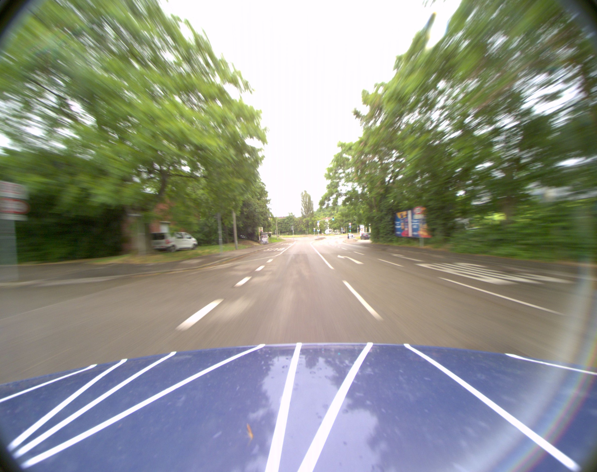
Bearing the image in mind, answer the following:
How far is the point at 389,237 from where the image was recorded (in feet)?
79.2

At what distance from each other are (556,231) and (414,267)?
16.8 ft

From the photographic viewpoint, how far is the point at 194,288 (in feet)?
22.8

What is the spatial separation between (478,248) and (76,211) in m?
20.5

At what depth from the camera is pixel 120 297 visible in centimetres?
620

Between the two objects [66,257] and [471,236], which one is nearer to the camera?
[471,236]

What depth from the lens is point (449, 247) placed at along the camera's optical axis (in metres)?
13.9

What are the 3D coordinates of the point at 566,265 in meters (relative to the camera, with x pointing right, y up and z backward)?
(9.26, -0.93, -7.27)

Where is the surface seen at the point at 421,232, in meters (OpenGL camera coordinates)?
(10.55, 0.51, -18.20)

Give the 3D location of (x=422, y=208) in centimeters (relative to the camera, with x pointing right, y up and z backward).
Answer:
(938, 223, -1595)

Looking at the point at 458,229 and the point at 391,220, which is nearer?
the point at 458,229

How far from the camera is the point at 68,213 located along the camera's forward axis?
12.2 m

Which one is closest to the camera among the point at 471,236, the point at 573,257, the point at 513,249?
the point at 573,257

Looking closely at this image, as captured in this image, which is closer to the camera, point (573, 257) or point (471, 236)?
point (573, 257)

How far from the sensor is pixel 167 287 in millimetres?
7228

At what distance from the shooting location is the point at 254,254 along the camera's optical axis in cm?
2007

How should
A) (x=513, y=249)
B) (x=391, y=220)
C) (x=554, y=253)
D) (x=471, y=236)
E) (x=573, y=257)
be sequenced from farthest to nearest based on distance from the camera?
(x=391, y=220) > (x=471, y=236) > (x=513, y=249) > (x=554, y=253) > (x=573, y=257)

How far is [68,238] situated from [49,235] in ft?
3.01

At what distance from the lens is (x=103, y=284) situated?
26.7ft

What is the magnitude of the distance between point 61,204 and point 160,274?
8043 mm

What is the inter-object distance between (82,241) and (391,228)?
1060 inches

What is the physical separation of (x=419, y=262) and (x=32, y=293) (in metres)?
15.8

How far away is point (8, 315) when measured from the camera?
4.91 metres
